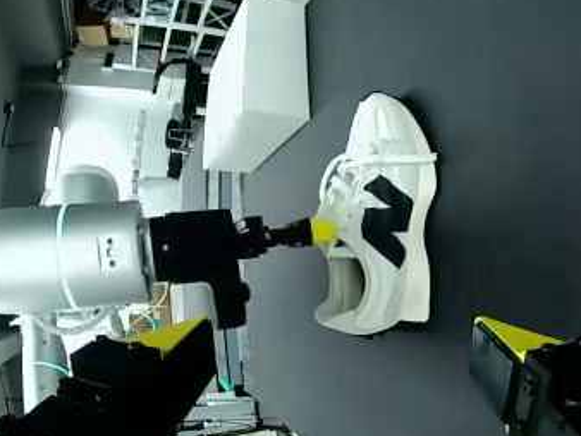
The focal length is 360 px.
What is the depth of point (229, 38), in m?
0.795
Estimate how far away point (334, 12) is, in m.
0.638
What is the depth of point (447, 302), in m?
0.376
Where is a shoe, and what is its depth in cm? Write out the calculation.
Position in the image: (377, 189)
Edge pixels: (319, 211), (425, 217)
Span in pixels = sqrt((425 - 319)^2 + (217 - 211)^2) = 106 px
Real span ≈ 12.0 cm
Depth = focal length * real span / span in pixels = 360 * 12.0 / 106 = 40.8 cm
